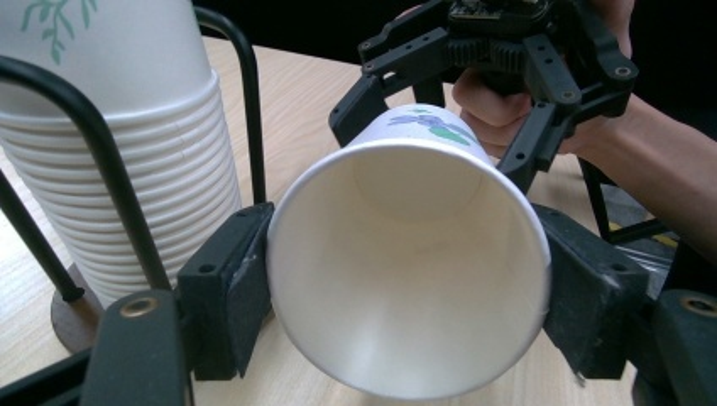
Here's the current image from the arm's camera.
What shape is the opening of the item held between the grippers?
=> The opening is round.
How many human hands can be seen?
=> One hand.
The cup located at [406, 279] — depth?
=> 11.8 cm, roughly.
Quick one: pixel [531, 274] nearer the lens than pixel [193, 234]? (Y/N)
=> Y
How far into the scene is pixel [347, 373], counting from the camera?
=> Approximately 8.8 cm.
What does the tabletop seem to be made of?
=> It seems to be made of light-coloured wood or a wood-look laminate.
